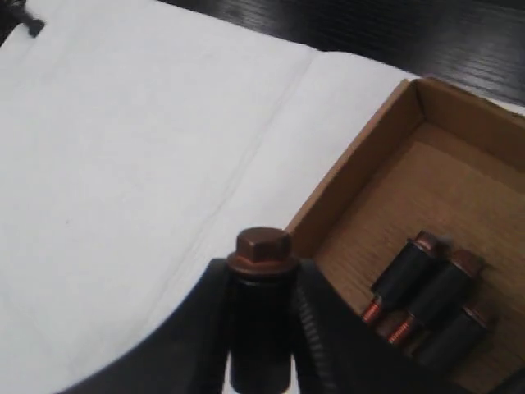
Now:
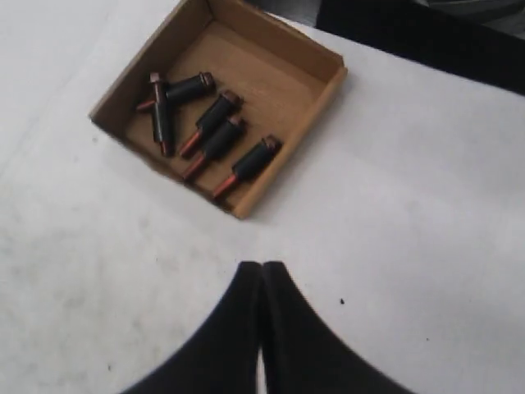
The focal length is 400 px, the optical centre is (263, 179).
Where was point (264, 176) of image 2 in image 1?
out of view
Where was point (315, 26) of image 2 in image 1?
out of view
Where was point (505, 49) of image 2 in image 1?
out of view
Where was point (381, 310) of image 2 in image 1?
out of view
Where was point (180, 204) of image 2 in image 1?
out of view
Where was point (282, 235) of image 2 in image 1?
out of view
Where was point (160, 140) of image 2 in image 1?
hidden
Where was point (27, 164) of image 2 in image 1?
hidden
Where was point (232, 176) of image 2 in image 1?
out of view
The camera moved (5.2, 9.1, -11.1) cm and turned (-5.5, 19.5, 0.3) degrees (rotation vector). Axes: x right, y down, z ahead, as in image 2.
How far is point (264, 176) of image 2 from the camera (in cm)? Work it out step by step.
In image 1: out of view, so can't triangulate
Depth: about 30.4 cm
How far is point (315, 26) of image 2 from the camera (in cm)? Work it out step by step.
In image 1: out of view, so can't triangulate
Depth: about 37.1 cm
